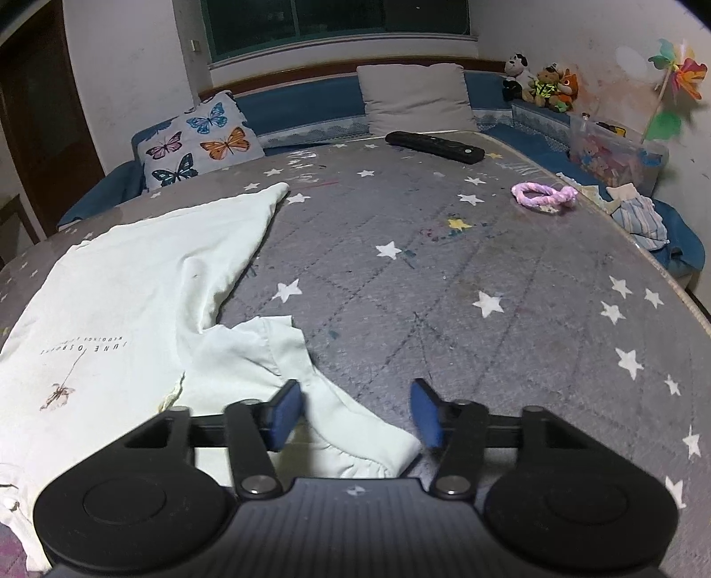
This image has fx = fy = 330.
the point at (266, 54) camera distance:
180.4 centimeters
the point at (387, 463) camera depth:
12.4 centimeters
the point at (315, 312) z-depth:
22.6 centimeters
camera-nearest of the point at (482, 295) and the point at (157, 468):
the point at (157, 468)
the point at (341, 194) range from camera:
36.1 centimeters
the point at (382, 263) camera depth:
25.8 centimeters
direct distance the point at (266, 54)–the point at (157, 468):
262.4 centimeters
